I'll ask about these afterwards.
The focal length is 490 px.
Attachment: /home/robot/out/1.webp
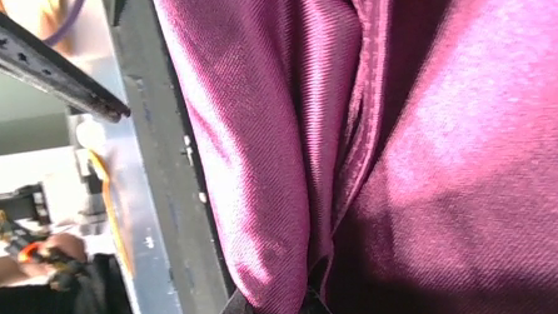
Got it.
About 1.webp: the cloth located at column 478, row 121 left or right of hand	right
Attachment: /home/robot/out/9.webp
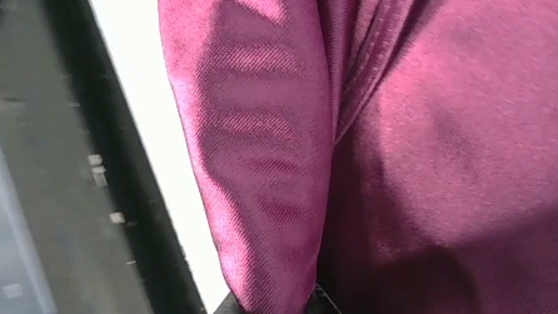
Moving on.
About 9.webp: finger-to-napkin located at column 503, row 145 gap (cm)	7.5
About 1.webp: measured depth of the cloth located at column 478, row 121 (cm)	8.5
